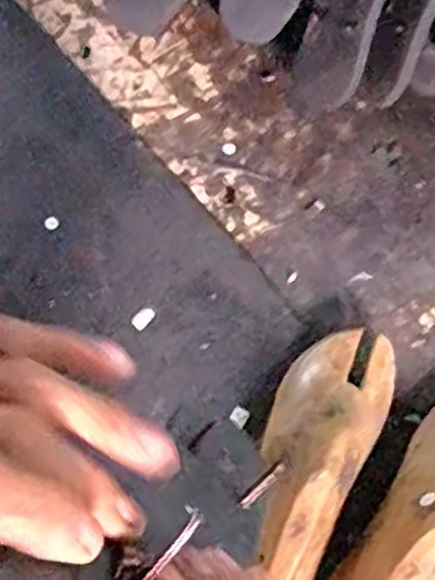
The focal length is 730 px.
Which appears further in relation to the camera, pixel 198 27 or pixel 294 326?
pixel 198 27

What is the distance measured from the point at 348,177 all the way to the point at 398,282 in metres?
0.11

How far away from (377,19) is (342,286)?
0.745ft

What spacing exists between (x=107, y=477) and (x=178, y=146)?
19.12 inches

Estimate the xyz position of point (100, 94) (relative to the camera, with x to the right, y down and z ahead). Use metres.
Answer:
(-0.115, -0.191, 0.696)

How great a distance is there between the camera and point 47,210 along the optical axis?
0.63 metres

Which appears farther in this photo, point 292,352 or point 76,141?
point 76,141

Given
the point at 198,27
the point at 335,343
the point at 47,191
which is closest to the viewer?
the point at 335,343

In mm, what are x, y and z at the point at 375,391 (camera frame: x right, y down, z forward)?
(120, 77, 568)

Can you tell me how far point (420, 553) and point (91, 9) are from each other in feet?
1.90

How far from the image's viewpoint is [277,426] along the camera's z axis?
1.810 feet

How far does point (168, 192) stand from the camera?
0.66 m

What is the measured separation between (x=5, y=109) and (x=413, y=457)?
1.535ft

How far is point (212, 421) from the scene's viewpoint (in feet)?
1.89

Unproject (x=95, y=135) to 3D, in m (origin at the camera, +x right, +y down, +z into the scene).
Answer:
(-0.116, -0.147, 0.676)

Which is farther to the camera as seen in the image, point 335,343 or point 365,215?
point 365,215

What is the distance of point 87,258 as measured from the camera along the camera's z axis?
61.8 centimetres

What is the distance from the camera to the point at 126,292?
0.61 m

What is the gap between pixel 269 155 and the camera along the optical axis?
2.222 ft

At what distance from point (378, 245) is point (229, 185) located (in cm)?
14.3

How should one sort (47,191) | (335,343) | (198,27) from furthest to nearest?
1. (198,27)
2. (47,191)
3. (335,343)

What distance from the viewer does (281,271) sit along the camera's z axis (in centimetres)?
63.5

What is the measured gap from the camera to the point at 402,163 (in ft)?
2.25
